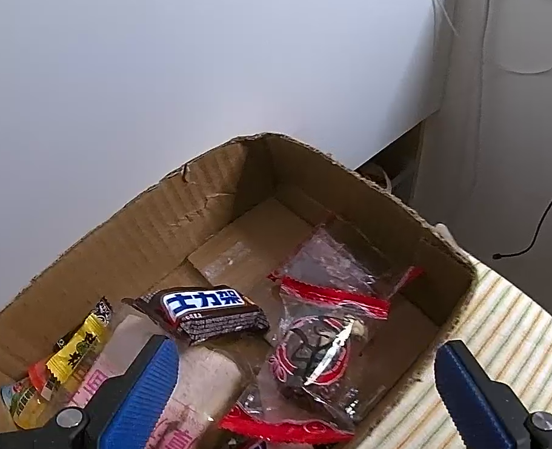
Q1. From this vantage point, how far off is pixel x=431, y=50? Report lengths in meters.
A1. approx. 0.430 meters

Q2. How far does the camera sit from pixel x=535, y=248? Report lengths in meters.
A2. approx. 0.503 meters

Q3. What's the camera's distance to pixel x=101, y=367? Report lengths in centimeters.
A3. approx. 17.3 centimeters

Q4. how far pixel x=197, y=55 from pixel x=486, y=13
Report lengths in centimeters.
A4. approx. 37.8 centimeters

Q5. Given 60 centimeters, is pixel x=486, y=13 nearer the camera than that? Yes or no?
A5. yes

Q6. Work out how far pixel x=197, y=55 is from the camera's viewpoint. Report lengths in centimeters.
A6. approx. 24.9 centimeters

